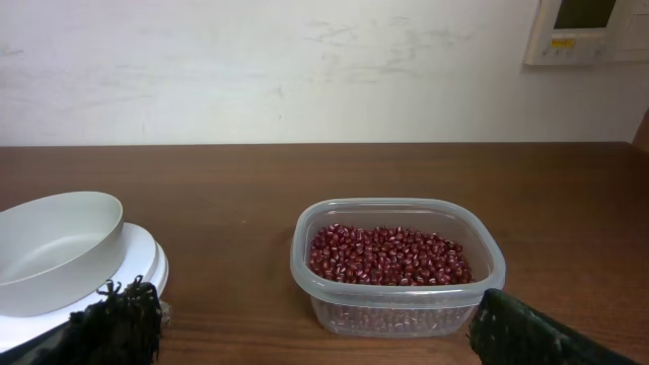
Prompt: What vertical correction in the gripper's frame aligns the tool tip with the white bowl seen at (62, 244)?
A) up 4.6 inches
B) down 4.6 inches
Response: B

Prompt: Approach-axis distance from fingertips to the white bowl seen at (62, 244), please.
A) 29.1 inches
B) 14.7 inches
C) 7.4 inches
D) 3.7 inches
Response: C

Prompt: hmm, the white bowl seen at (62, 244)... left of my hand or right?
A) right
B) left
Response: B

